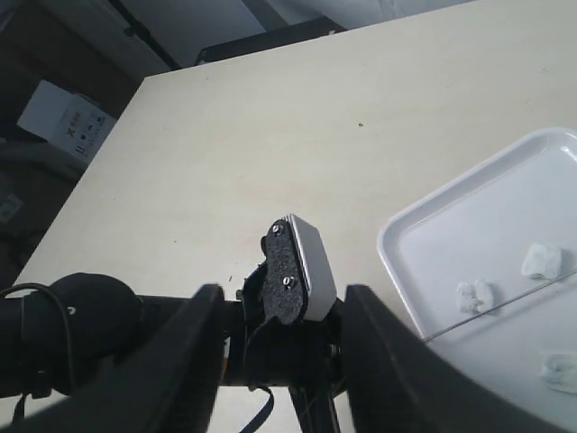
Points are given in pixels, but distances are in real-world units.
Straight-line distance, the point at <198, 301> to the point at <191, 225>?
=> 0.536 m
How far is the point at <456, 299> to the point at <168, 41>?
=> 1.411 m
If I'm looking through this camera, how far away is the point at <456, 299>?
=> 0.363 m
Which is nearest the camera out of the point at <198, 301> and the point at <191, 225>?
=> the point at <198, 301>
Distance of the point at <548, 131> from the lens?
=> 0.388 m
